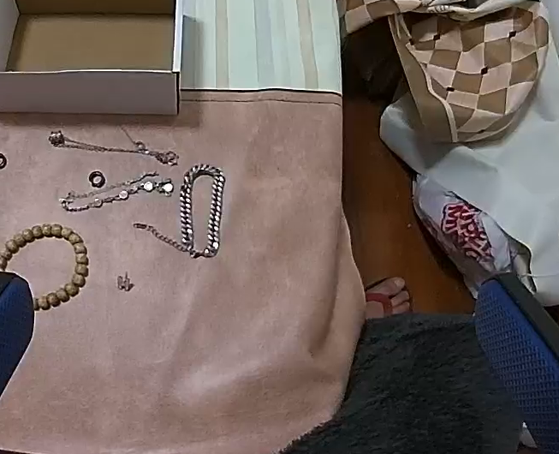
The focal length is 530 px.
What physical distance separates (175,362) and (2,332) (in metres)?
0.311

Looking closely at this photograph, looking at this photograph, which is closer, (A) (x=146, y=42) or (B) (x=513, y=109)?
(A) (x=146, y=42)

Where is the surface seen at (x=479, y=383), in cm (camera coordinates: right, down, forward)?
(13.3, 10.9, 32.7)

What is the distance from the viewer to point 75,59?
1.481ft

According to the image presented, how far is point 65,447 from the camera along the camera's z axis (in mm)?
359

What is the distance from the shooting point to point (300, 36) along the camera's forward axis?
0.497m

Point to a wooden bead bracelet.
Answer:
(62,259)

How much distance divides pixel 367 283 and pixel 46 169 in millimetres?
600

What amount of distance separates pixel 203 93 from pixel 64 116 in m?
0.128

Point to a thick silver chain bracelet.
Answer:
(204, 208)

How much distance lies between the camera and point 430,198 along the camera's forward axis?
2.810ft

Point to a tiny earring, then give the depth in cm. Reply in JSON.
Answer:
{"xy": [127, 281], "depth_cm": 40.3}

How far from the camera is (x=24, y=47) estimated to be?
44.4cm

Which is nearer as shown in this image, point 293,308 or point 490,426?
point 490,426

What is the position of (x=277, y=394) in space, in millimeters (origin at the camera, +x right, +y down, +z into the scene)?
(0, 131, 398)

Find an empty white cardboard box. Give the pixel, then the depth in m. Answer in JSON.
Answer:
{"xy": [88, 88], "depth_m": 0.399}

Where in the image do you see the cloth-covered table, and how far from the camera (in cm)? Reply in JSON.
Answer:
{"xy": [259, 341], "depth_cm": 40.9}

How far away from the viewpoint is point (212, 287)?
16.36 inches

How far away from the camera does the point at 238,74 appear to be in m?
0.475

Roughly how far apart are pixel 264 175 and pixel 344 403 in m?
0.201

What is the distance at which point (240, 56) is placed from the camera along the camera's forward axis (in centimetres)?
48.2

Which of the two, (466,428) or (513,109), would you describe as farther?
(513,109)
